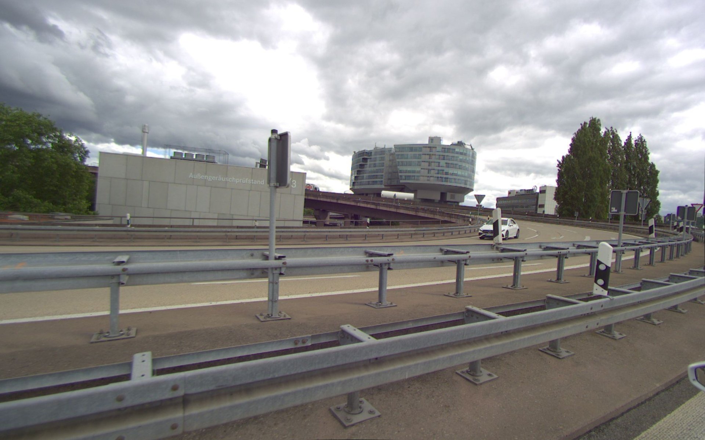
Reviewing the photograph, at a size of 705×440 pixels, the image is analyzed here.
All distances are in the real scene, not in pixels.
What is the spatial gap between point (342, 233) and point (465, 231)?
11.6 metres

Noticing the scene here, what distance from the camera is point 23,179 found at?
43819mm

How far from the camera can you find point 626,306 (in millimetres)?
3990

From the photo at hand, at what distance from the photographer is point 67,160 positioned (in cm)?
4452

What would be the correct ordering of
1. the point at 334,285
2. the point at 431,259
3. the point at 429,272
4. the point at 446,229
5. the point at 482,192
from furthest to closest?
1. the point at 482,192
2. the point at 446,229
3. the point at 429,272
4. the point at 334,285
5. the point at 431,259

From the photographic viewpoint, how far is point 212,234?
59.2 feet

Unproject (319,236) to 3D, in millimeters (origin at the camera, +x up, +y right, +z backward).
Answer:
(-754, -2010, -20337)

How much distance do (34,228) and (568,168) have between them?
59621 mm

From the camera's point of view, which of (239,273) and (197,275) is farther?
(239,273)

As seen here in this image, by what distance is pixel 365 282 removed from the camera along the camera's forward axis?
6.29 metres

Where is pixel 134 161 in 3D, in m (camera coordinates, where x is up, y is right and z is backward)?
(9.95, -37.12, -60.87)

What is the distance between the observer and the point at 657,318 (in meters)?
5.53

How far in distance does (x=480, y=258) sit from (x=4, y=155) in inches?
2289

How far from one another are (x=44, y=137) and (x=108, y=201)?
1779 centimetres

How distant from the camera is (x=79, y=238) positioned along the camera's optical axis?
15.2 meters

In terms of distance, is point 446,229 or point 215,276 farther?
point 446,229

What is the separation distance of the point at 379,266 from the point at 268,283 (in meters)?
2.44

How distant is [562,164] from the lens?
2115 inches

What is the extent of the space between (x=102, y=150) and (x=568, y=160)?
243 feet

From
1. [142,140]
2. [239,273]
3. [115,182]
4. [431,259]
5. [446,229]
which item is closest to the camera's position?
[239,273]

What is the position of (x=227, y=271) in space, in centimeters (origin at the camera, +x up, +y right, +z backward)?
(-48, -131, -369)

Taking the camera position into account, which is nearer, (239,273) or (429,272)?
(239,273)

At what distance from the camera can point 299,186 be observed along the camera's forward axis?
65.4 metres
